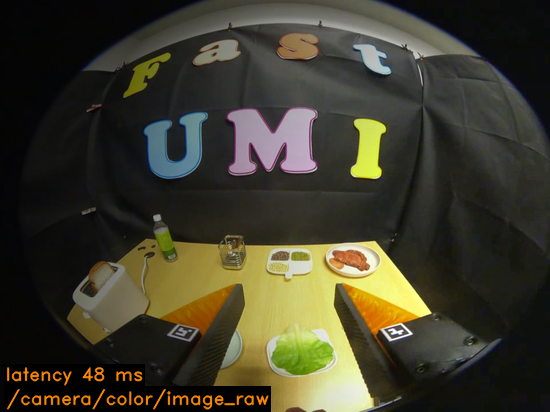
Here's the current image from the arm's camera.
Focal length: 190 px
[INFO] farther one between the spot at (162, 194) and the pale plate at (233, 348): The spot at (162, 194).
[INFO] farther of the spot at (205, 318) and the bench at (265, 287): The bench at (265, 287).
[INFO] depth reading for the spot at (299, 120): 66.9 cm.
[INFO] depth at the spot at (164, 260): 65.1 cm.
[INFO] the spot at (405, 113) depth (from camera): 63.4 cm.
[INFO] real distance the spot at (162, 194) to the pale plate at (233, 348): 78.5 cm.
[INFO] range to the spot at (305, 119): 66.8 cm.
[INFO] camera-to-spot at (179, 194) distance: 77.8 cm.
